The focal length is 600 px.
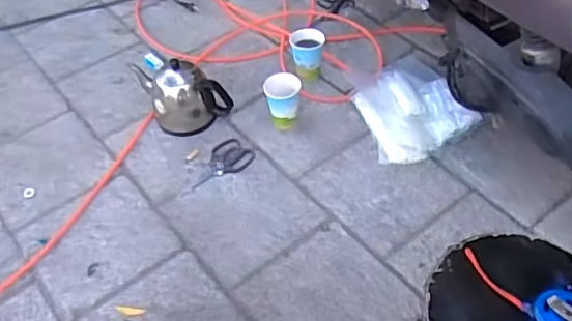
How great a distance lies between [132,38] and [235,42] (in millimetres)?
269

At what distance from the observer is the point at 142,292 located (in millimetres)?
1055

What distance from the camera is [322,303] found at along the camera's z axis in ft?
3.368

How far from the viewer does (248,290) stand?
1.050 m

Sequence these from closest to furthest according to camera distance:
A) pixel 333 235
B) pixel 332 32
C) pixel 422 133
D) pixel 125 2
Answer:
pixel 333 235
pixel 422 133
pixel 332 32
pixel 125 2

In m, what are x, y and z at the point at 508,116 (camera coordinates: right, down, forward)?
(0.398, -0.079, 1.071)

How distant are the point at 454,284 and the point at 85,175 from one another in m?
0.817

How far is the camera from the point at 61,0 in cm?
167.0

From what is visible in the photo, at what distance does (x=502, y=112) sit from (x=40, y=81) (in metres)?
1.060

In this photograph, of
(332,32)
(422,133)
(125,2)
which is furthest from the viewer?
(125,2)

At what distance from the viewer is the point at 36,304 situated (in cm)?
104.6

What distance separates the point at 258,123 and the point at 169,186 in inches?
9.63

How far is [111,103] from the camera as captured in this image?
4.500ft

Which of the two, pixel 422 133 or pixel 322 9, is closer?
pixel 422 133

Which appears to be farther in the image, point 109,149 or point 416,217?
point 109,149

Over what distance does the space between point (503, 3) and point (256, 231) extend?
0.578 m

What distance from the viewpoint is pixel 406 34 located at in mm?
1485

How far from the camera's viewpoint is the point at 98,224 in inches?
45.65

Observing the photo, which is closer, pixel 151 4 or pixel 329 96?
pixel 329 96

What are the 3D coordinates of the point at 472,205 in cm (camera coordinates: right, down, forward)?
(35.6, 8.6, 114.5)

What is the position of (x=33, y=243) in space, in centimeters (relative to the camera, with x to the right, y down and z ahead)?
(-47.5, 15.7, 112.8)

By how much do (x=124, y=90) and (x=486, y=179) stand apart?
0.823m

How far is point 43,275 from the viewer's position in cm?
108.6
